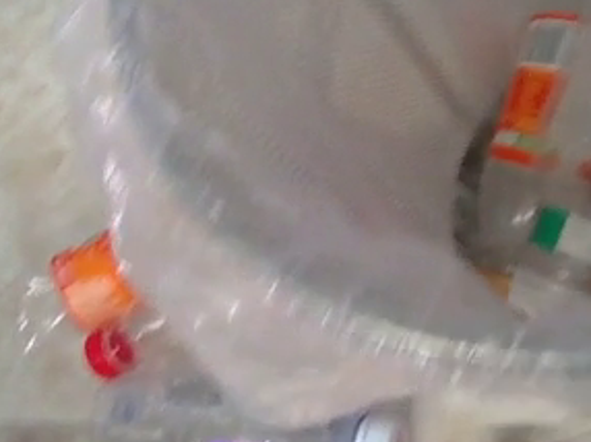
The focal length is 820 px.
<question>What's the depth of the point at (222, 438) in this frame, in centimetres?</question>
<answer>approximately 43.0 centimetres</answer>
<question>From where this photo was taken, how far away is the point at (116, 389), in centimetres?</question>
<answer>approximately 49.1 centimetres</answer>
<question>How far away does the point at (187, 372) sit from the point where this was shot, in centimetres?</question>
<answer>approximately 48.9 centimetres</answer>
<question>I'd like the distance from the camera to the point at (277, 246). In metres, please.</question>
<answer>approximately 0.180 metres</answer>
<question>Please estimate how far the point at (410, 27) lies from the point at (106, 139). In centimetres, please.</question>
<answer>approximately 20.4 centimetres</answer>
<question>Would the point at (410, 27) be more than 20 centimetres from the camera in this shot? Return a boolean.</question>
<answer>true</answer>
